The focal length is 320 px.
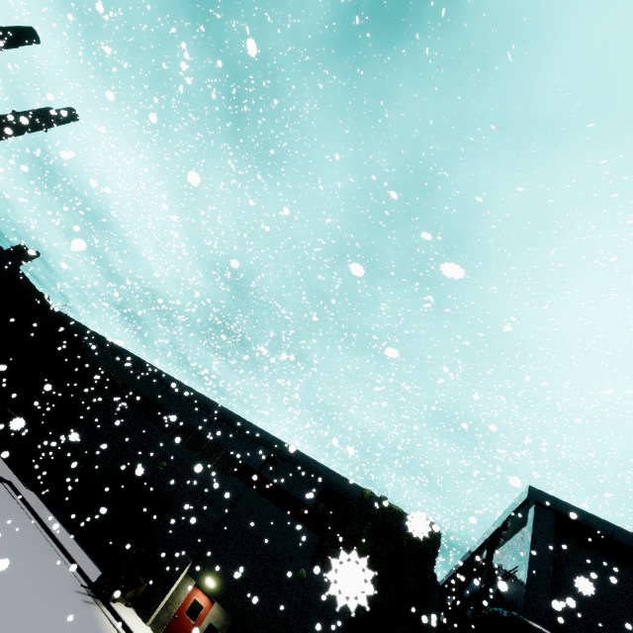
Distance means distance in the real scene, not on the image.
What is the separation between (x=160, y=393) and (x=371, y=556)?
19.3 m

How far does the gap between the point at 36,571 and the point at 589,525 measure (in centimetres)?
2589

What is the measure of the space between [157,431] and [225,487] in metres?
7.22

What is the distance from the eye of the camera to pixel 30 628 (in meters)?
9.40

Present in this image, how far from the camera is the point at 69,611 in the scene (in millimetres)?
11930

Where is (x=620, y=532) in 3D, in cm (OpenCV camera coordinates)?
(1565, 1112, 1628)

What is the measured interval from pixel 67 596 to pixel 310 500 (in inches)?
455

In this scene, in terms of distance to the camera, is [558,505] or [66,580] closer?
[66,580]

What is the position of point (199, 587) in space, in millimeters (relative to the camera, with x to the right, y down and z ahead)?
(-6122, 14181, 16531)

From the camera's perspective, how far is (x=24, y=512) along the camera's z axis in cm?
1725

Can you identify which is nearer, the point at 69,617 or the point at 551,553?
the point at 69,617

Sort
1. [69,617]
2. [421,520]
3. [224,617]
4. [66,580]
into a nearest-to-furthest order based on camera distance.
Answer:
[421,520], [69,617], [66,580], [224,617]

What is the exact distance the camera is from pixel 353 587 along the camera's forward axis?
811 mm

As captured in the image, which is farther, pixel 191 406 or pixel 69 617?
pixel 191 406

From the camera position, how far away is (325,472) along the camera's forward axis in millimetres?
20078

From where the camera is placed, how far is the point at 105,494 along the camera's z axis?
68.1 ft

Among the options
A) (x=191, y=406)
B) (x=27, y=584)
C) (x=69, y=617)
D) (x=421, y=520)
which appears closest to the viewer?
(x=421, y=520)

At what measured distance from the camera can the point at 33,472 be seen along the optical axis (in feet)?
72.2

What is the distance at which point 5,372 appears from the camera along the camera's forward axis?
1862 cm

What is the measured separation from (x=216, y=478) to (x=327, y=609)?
31.3ft

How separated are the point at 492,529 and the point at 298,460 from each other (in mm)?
15225

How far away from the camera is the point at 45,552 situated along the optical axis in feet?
48.9

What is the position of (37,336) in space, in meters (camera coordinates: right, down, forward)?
(-20.69, 1.50, 23.44)
